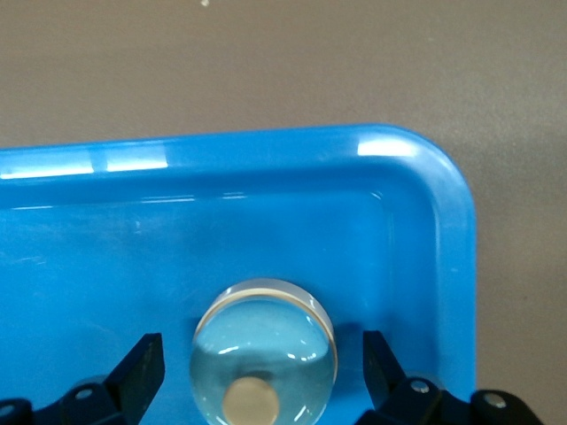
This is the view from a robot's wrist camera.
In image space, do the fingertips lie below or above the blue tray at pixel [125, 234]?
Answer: Below.
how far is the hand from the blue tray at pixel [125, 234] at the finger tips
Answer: 0.081 m.
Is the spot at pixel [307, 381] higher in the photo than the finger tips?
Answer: No.
